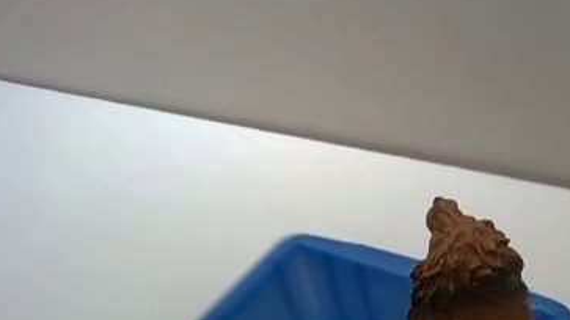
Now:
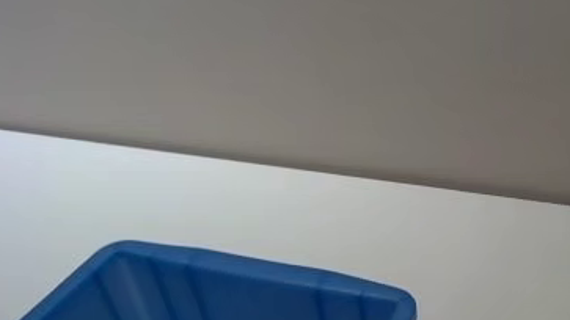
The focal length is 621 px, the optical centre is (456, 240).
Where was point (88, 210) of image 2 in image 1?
[262, 197]
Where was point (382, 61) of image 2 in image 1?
[541, 65]
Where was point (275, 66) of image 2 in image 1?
[436, 67]
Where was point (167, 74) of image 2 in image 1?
[335, 71]
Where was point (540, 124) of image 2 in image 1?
out of view
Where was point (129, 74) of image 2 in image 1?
[302, 70]
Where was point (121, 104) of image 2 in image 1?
[293, 97]
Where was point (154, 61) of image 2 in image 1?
[325, 59]
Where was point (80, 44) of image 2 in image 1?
[262, 43]
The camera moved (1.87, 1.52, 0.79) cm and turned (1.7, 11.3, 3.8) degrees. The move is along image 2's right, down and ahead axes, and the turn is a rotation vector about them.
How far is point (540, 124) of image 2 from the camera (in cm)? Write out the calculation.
In image 1: out of view, so can't triangulate
Estimated depth ≈ 46.2 cm
